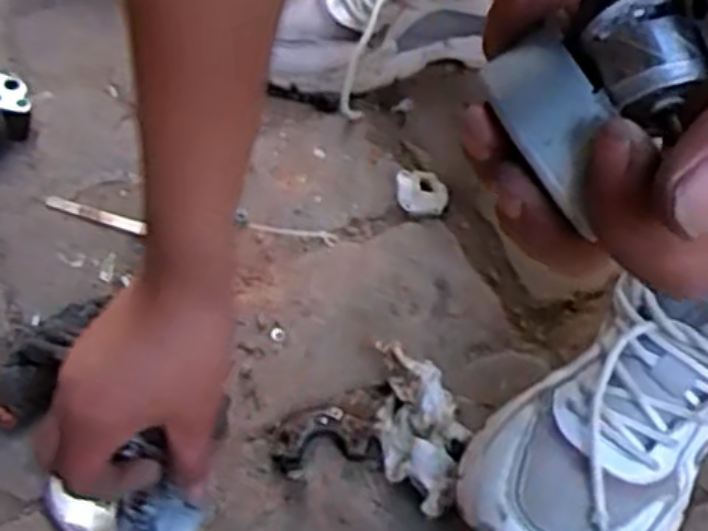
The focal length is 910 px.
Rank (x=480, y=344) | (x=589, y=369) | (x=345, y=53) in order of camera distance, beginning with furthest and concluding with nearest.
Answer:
1. (x=345, y=53)
2. (x=480, y=344)
3. (x=589, y=369)

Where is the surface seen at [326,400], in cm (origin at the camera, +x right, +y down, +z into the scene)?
(-1.8, 8.3, 56.5)

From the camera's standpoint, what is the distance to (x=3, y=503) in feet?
1.644

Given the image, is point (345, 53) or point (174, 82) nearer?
point (174, 82)

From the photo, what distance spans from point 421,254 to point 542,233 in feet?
1.391

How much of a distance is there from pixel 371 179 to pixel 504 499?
0.289m

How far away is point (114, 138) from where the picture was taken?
0.680 metres

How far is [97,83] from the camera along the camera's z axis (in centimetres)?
72.0

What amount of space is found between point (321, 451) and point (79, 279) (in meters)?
0.205

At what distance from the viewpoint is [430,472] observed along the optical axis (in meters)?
0.510

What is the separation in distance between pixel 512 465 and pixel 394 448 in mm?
74

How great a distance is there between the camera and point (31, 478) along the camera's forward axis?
51.0 centimetres

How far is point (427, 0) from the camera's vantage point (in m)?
0.694

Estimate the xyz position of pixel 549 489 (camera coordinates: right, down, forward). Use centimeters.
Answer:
(9.7, 11.2, 47.3)

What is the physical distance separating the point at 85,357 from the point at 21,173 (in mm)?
291

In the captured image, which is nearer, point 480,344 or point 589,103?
point 589,103

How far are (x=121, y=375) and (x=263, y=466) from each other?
156 millimetres

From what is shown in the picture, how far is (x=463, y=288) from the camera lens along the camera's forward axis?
2.040 ft

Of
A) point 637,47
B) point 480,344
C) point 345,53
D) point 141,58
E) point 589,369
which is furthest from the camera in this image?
point 345,53

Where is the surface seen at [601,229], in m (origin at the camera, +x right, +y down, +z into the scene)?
(0.051, -0.008, 0.198)

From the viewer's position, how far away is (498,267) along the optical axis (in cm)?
64.1

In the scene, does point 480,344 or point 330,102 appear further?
point 330,102

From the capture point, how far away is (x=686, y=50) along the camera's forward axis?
0.190 meters
